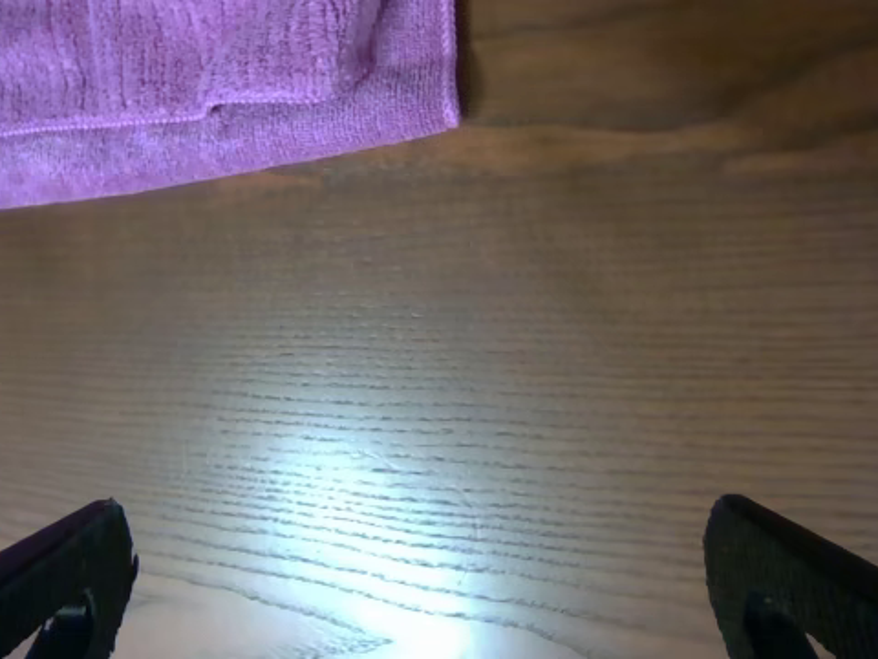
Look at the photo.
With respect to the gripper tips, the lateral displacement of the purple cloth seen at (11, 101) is 16 cm to the left.
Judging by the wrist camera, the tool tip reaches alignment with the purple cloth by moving up.
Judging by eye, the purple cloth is 23 cm from the camera.
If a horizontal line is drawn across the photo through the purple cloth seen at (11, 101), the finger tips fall below it.
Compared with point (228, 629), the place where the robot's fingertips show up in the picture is higher.
